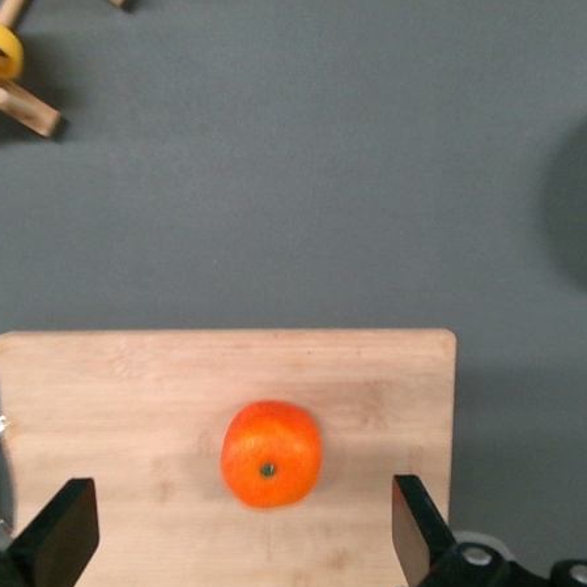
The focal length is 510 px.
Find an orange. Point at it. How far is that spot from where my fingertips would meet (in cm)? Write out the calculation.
Where the fingertips would meet: at (246, 509), depth ≈ 16.4 cm
Orange: at (271, 454), depth ≈ 31.4 cm
Forward = object depth − fingertip depth = 31.4 − 16.4 = 15.0 cm
Right of the fingertips ≈ 0.6 cm
Down from the fingertips ≈ 2.2 cm
Total distance = √(forward² + right² + down²) = √(15.0² + 0.6² + 2.2²) = 15.2 cm
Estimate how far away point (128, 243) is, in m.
0.363
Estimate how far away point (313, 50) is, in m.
0.344
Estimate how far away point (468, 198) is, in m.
0.357
